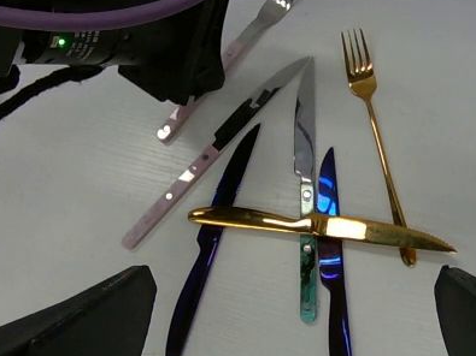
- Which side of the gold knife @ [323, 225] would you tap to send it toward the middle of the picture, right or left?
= right
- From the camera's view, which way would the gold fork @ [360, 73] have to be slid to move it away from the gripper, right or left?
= right
